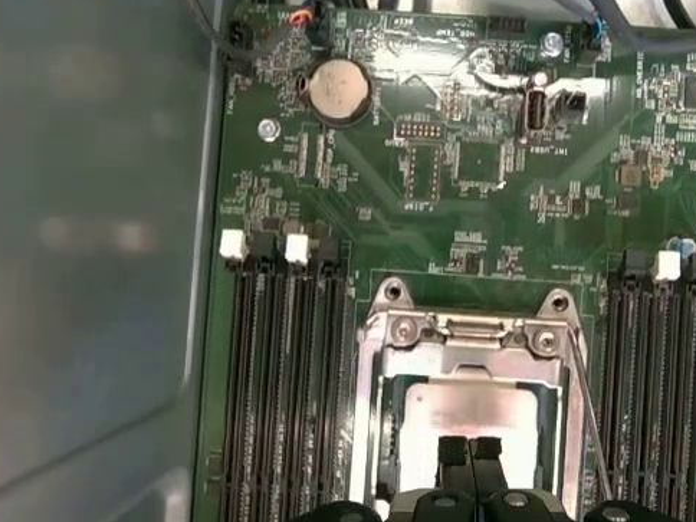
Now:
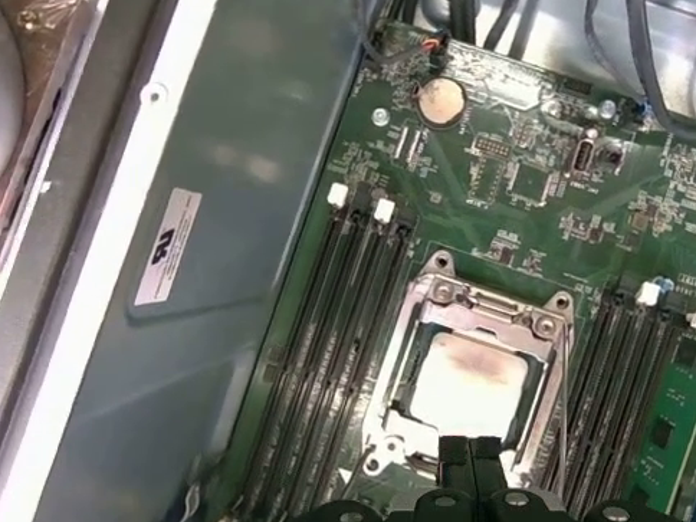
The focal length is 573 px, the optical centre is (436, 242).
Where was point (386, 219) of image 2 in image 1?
[303, 259]
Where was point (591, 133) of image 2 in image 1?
[539, 78]
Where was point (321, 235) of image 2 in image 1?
[231, 298]
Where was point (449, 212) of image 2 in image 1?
[386, 226]
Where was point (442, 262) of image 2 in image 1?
[394, 292]
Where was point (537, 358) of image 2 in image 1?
[545, 385]
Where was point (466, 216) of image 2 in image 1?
[410, 226]
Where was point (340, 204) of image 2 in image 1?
[239, 256]
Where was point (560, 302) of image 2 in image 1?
[556, 304]
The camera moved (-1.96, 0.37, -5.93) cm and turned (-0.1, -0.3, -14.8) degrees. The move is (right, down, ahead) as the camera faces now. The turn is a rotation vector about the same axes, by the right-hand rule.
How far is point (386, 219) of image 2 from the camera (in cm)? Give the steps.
Match in image 1: (303, 259)
Lens distortion: small
Without the rotation = (303, 259) rotated by (0.1, 0.3, 14.8) degrees = (306, 224)
Disparity in x = 306 - 386 = -80 px
Pixels from centre = 306 - 436 = -130 px
Depth = (focal length × move right - pixels from centre × move ahead) / disparity = (573 × (-1.96) - (-130) × (-5.93)) / (-80) = (-1123.08 - 770.9) / (-80) = -1893.98 / (-80) = 23.7 cm
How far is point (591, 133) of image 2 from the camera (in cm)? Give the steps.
Match in image 1: (539, 78)
Lens distortion: small
Without the rotation = (539, 78) rotated by (0.1, 0.3, 14.8) degrees = (581, 109)
Disparity in y = 109 - 133 = -24 px
Pixels from centre = 109 - 242 = -133 px
Depth = (focal length × move down - pixels from centre × move ahead) / disparity = (573 × 0.37 - (-133) × (-5.93)) / (-24) = (212.01 - 788.69) / (-24) = -576.68 / (-24) = 24.0 cm
